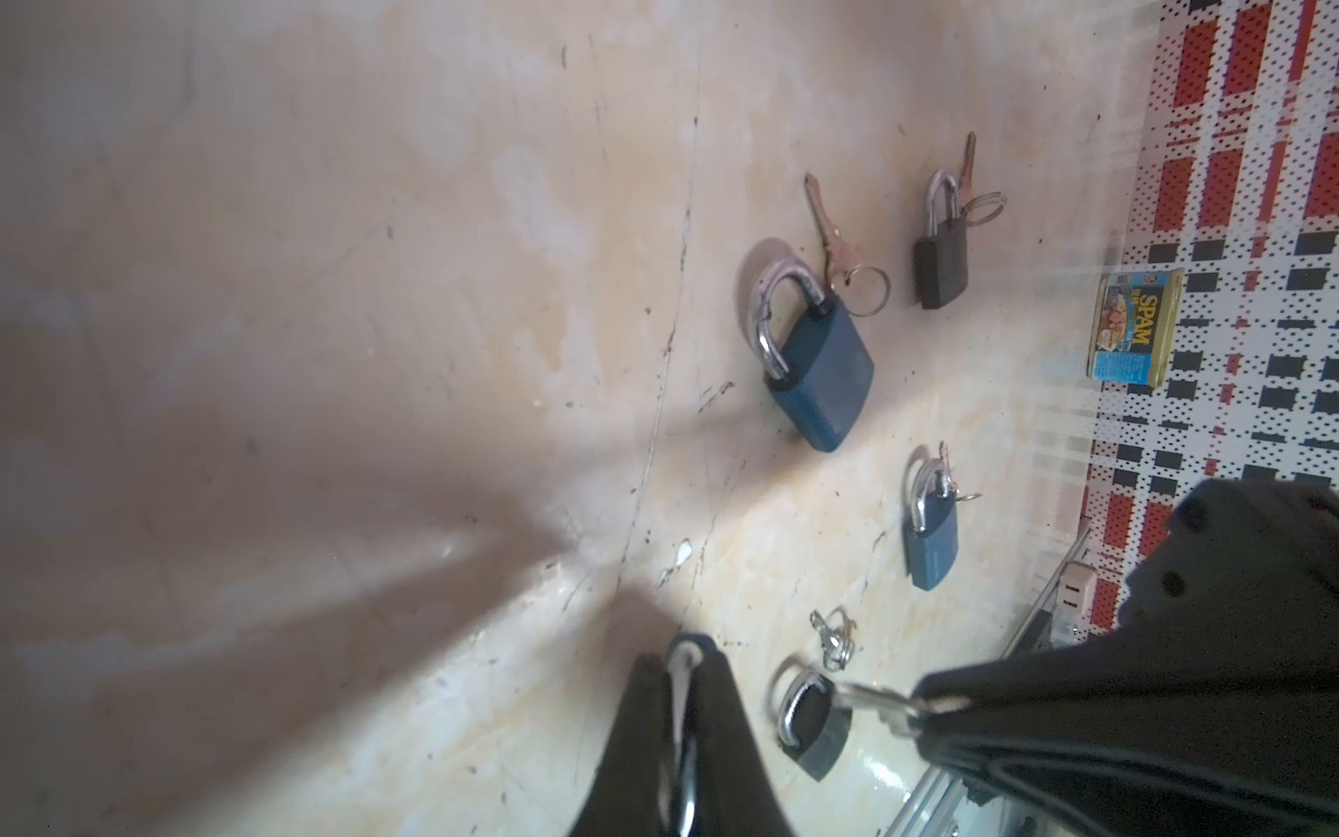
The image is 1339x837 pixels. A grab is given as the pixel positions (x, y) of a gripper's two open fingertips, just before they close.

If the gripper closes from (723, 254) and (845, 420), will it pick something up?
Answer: Yes

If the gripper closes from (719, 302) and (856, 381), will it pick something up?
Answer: Yes

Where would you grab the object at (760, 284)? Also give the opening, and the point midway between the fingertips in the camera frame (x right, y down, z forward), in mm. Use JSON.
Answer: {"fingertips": [[754, 426], [837, 279]], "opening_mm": 59, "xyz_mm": [39, -20, 154]}

